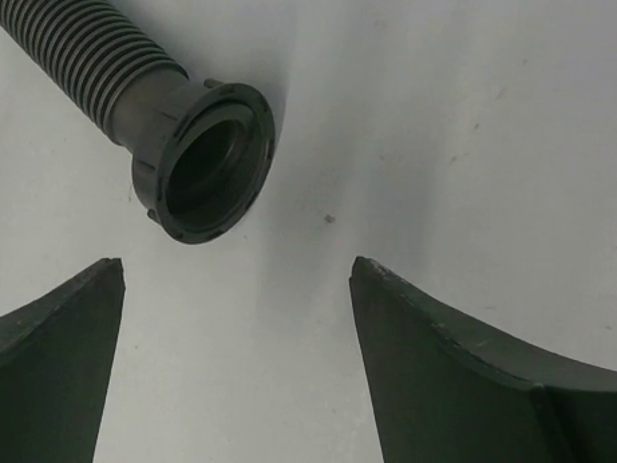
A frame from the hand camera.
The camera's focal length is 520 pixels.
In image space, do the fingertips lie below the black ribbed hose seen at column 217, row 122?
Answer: yes
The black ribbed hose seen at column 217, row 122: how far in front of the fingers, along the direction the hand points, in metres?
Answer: 0.083 metres
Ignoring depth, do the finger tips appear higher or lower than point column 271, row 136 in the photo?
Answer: lower
